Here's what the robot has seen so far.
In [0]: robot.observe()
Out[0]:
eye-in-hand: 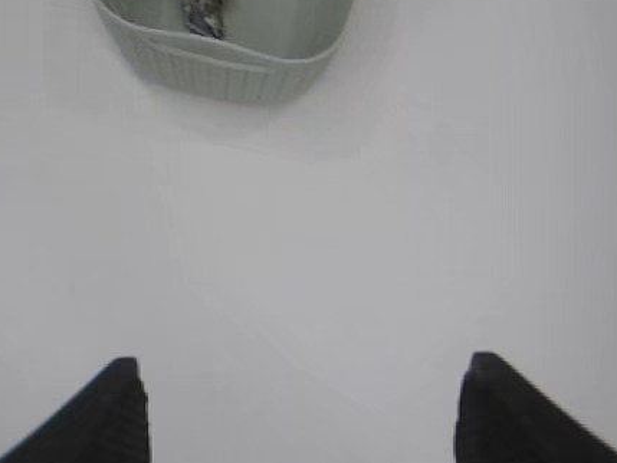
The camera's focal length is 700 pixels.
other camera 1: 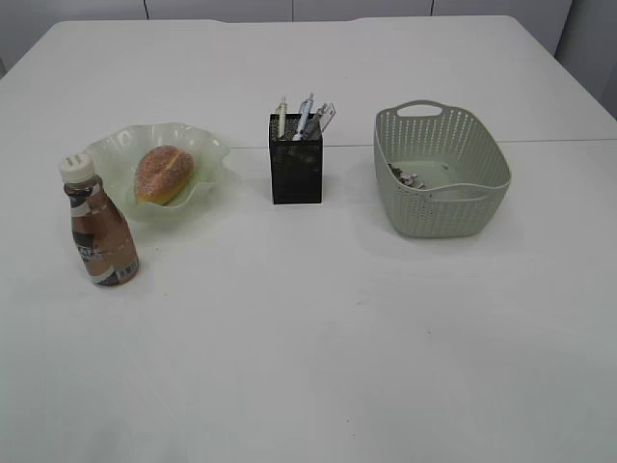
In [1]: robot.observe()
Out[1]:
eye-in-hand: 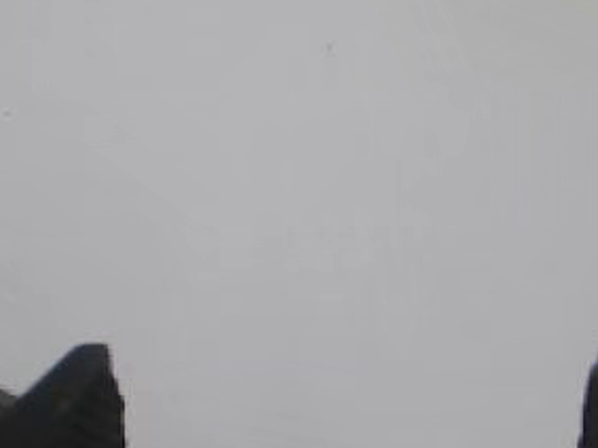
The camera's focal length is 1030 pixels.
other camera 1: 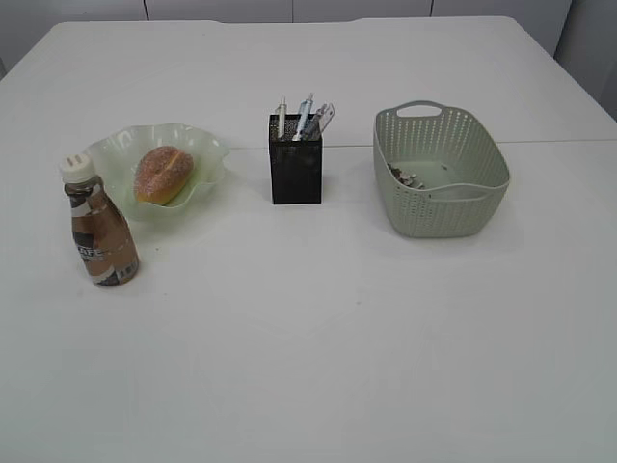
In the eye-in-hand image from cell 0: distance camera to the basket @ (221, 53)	39.3 cm
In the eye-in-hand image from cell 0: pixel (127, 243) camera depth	44.8 cm
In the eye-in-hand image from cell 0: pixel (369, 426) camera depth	44.4 cm
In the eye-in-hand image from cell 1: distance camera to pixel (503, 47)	45.1 cm
